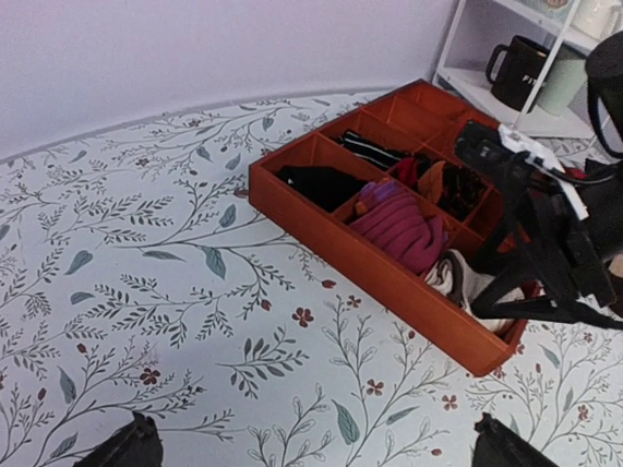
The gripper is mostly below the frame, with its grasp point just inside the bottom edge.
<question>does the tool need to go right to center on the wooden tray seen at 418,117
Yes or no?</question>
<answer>Yes</answer>
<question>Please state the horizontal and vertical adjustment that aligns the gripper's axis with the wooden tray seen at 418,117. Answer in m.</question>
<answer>The gripper should go 0.133 m right and 0.058 m up.</answer>
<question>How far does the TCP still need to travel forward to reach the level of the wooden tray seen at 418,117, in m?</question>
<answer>I'd say 0.419 m.</answer>
